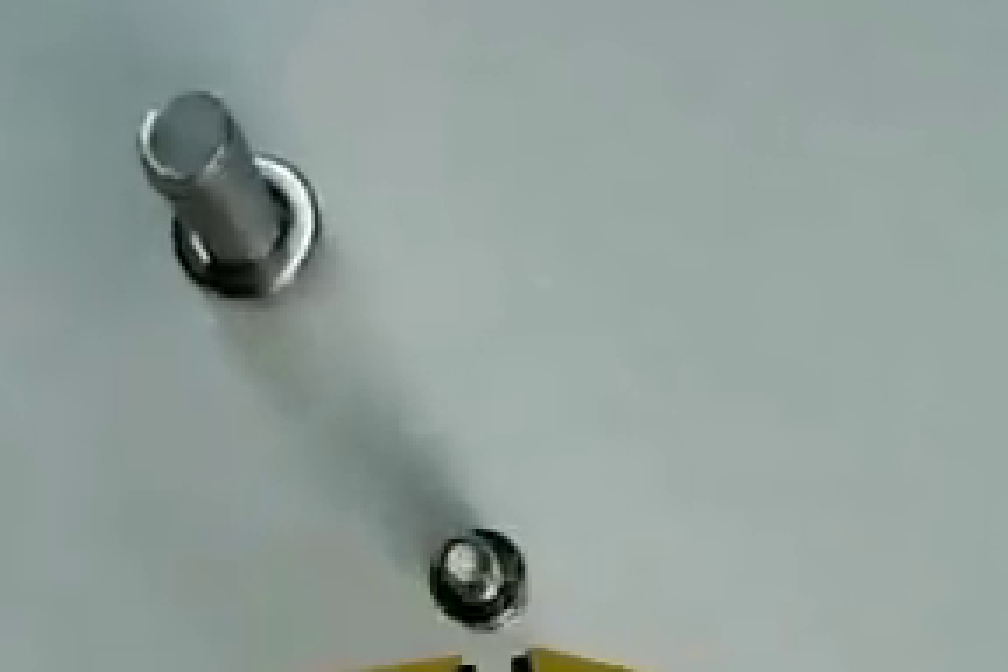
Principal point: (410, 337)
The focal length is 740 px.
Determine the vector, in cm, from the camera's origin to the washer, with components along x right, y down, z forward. (0.4, 5.8, 16.8)
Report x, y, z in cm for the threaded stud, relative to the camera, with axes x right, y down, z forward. (-4.4, -2.7, 12.5)
